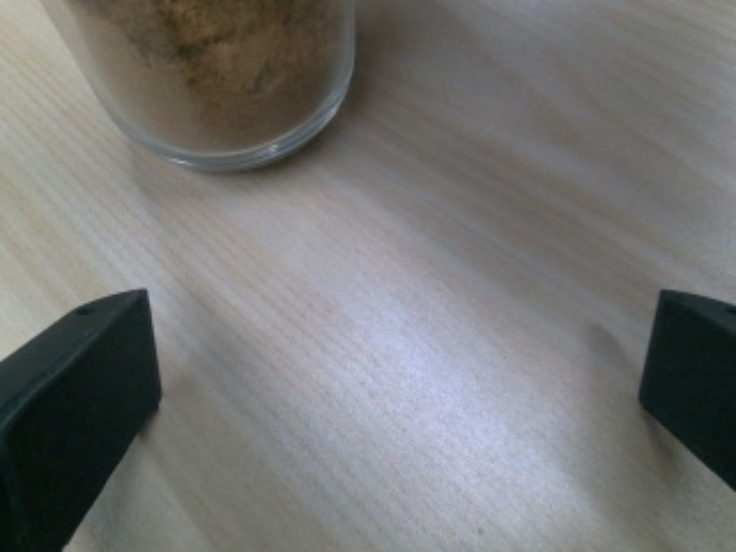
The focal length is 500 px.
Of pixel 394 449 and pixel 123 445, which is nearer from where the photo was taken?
pixel 123 445

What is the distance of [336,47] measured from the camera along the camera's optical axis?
0.468 ft

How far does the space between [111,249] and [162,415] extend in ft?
0.178

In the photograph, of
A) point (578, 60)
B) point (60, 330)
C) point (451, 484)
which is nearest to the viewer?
point (60, 330)

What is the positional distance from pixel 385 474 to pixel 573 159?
113 mm

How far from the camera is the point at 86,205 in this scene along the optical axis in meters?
0.154

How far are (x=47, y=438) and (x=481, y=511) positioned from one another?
0.094 meters

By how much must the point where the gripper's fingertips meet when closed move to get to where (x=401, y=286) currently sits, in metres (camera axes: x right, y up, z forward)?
(0.004, 0.006, 0.031)

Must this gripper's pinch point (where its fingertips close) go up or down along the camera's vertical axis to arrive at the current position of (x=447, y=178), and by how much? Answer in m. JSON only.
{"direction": "up", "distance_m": 0.039}

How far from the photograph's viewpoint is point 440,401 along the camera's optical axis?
13.0cm

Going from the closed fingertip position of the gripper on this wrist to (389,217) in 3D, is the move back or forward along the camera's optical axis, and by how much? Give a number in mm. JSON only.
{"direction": "forward", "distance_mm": 40}

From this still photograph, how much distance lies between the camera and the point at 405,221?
15.2 centimetres

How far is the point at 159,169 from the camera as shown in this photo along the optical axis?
160 mm

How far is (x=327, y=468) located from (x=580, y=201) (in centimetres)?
10.8

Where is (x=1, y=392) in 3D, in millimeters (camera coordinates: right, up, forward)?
(-48, -15, 64)

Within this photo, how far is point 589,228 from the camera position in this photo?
0.151 m

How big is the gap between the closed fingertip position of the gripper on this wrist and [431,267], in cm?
3.7

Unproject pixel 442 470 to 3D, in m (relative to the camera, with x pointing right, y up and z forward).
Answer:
(0.018, -0.048, 0.123)

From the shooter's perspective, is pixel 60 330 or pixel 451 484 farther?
pixel 451 484

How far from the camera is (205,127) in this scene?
0.139m

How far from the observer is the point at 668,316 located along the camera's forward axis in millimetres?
88

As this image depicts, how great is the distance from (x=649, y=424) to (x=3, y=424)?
5.36 inches

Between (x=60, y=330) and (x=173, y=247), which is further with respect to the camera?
(x=173, y=247)

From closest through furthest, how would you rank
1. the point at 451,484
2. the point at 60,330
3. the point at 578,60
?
the point at 60,330
the point at 451,484
the point at 578,60

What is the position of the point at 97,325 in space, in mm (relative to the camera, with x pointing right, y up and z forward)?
(-45, -8, 82)

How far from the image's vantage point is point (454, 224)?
152 mm

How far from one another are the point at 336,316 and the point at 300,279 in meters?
0.016
